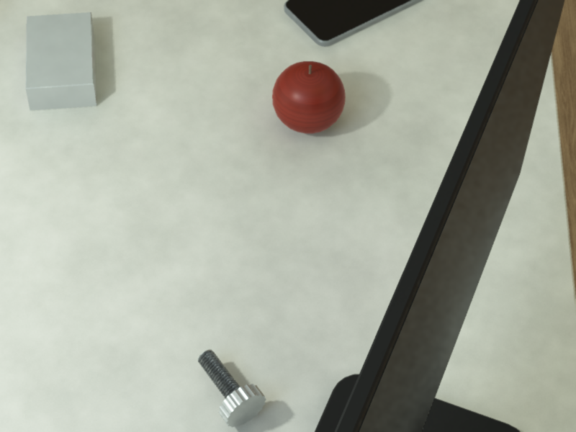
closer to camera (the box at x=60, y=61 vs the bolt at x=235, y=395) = the bolt
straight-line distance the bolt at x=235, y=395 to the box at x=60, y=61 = 1.4 feet
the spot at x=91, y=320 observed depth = 3.7 feet
